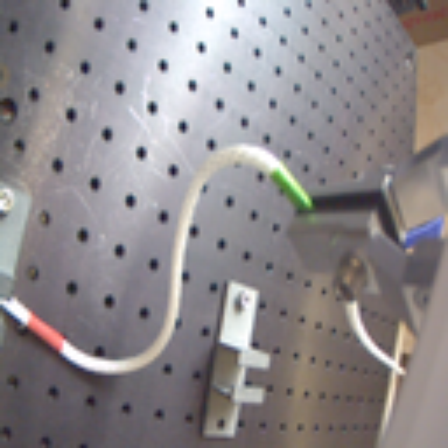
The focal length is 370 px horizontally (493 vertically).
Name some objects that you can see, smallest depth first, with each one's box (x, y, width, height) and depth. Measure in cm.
- silver metal bracket: [0, 182, 32, 116]; 17.9 cm
- silver metal bracket: [203, 284, 67, 154]; 26.1 cm

